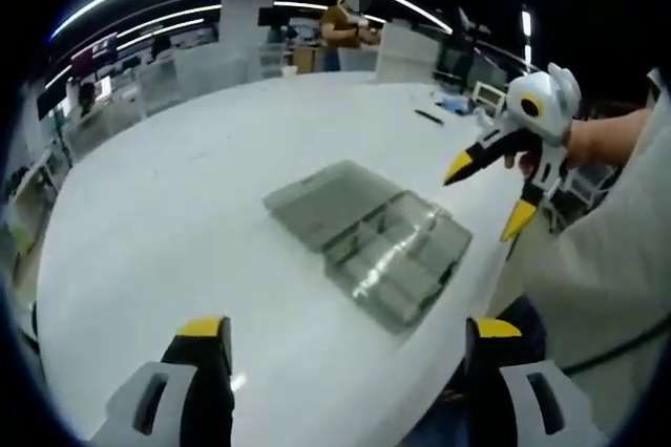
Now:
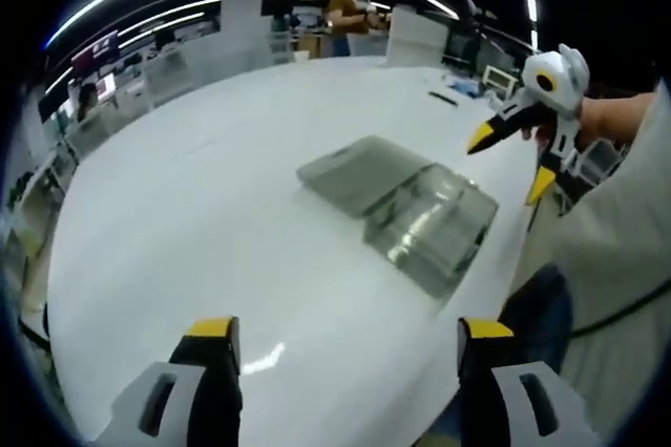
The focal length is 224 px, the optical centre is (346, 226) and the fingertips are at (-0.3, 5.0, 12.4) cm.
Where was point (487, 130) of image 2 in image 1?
[466, 160]
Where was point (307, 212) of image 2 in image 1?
[271, 241]
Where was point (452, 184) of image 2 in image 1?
[424, 213]
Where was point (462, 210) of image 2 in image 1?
[433, 241]
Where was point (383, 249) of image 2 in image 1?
[343, 284]
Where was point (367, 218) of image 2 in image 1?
[326, 253]
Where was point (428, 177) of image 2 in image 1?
[399, 207]
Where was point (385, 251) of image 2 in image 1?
[345, 286]
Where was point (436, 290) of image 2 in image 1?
[395, 328]
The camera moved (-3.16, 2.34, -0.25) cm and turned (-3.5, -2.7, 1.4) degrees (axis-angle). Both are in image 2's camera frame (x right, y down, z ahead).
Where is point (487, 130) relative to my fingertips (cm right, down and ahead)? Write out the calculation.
Same point in image 1: (466, 160)
Lens distortion: too large to triangulate
Depth ≈ 22.3 cm
Right of the camera ≈ 18.0 cm
Down from the camera ≈ -12.1 cm
From the fingertips = (right, down, depth) − fingertips = (18.0, -12.1, 22.3) − (-0.3, 5.0, 12.4) = (18.3, -17.1, 9.9) cm
Would closing now pinch that exact spot? no
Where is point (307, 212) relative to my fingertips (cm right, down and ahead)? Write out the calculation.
Same point in image 1: (271, 241)
Lens distortion: too large to triangulate
Depth ≈ 28.4 cm
Right of the camera = (x − centre x) × depth / focal length = (307 − 346) × 28.4 / 224 = -4.9 cm
Down from the camera = (y − centre y) × depth / focal length = (212 − 226) × 28.4 / 224 = -1.8 cm
From the fingertips = (right, down, depth) − fingertips = (-4.9, -1.8, 28.4) − (-0.3, 5.0, 12.4) = (-4.6, -6.8, 16.0) cm
Would closing now pinch that exact spot? no
